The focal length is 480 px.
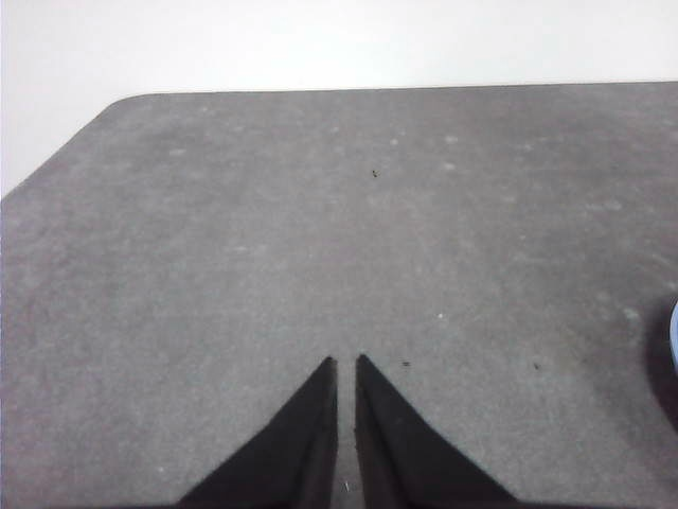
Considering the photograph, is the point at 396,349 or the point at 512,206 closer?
the point at 396,349

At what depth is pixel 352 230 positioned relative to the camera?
387 mm

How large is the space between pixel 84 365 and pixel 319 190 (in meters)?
0.24

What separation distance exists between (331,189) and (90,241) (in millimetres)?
205

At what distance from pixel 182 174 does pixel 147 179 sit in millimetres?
33

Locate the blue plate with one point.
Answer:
(674, 330)

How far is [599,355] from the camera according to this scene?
27.4cm

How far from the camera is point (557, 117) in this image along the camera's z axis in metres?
0.59

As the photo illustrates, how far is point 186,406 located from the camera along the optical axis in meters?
0.25

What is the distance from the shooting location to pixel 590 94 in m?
0.65

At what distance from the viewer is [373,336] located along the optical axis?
0.951 feet

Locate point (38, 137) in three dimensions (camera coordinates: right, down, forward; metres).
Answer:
(-0.456, -0.174, 0.715)

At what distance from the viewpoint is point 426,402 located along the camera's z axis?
0.820ft

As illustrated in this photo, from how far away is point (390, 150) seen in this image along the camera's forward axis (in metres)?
0.52

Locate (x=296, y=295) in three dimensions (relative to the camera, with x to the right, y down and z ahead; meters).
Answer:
(-0.034, 0.027, 0.323)

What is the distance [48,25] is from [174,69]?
163 millimetres

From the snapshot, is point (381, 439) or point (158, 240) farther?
point (158, 240)

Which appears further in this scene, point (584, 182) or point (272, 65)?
point (272, 65)
